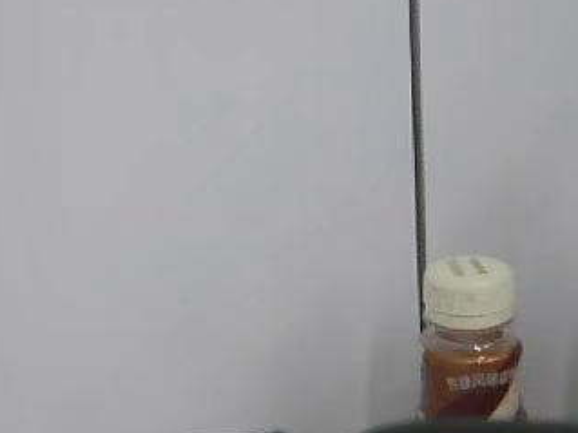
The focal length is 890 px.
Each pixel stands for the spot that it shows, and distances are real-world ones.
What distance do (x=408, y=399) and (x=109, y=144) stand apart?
0.182 m

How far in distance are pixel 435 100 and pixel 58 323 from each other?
0.193m

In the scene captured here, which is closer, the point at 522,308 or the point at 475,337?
the point at 475,337

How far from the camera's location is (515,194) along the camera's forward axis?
40.9 centimetres

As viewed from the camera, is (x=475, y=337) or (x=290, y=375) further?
(x=290, y=375)

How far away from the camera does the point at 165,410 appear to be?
40.9 centimetres

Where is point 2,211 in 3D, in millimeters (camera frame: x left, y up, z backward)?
(121, 2, -379)

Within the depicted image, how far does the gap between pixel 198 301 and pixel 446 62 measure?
15.1 centimetres

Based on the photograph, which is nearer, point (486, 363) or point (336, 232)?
point (486, 363)

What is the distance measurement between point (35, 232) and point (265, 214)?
0.325 feet

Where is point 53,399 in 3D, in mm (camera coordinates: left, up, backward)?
(106, -83, -401)

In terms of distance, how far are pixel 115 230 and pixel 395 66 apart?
0.140 meters

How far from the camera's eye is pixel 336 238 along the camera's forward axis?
0.401 metres

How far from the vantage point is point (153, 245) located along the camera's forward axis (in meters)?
0.391

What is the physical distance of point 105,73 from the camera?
372mm

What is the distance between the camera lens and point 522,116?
0.400 metres

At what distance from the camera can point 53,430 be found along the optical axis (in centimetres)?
40.4

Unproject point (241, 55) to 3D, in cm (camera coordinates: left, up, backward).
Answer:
(2.0, 6.7, -37.7)

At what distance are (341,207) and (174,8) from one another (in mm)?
110

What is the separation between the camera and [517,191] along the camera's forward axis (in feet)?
1.340

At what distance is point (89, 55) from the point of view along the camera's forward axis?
0.369m
